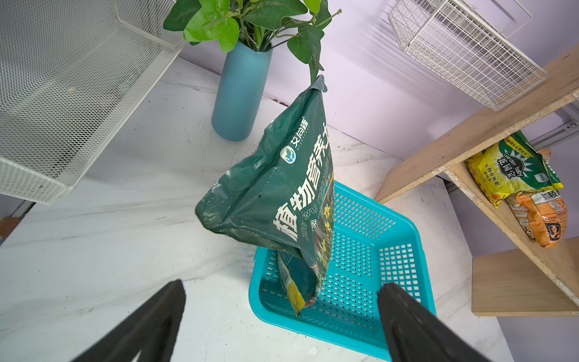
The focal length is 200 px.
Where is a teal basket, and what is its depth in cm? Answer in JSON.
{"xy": [400, 237], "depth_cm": 46.6}
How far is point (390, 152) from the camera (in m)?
0.766
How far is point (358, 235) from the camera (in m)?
0.498
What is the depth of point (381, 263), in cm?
48.9
